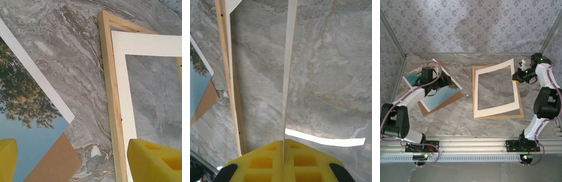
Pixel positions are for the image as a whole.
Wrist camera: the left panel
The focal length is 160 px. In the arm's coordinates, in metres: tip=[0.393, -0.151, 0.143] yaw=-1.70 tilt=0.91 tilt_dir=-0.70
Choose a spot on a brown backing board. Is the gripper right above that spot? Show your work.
Brown backing board: at (53, 163)
Spot straight below the gripper: (12, 141)
Offset right in the image ≈ 0.056 m
Offset up in the image ≈ -0.030 m
Image right, in the arm's axes = (cos(yaw), sin(yaw)) = (cos(-1.70), sin(-1.70)) = (-0.129, -0.992)
Image up, in the arm's axes = (-sin(yaw), cos(yaw)) = (0.992, -0.129)
Move = offset right × image right + offset up × image up = 0.056 × (-0.129, -0.992) + (-0.030) × (0.992, -0.129) = (-0.037, -0.052) m
Target = tip + move = (0.393, -0.151) + (-0.037, -0.052) = (0.356, -0.203) m
Distance to move = √((-0.037)² + (-0.052)²) = 0.064 m
Lined up (within 0.02 m)? 0.064 ≥ 0.02, so no
